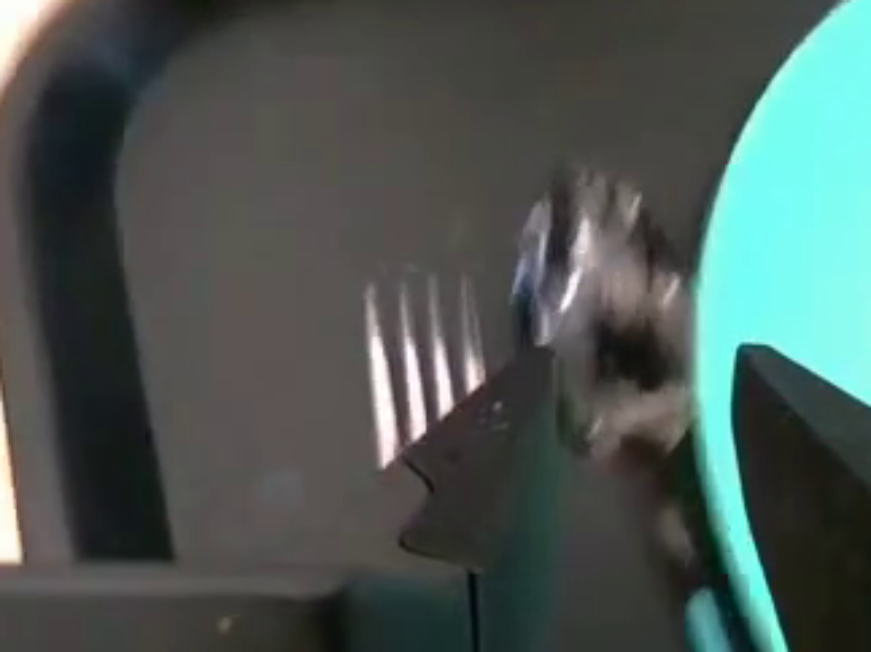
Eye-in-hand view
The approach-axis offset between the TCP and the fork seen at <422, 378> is eight centimetres.
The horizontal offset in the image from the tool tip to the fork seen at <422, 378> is four centimetres to the left.
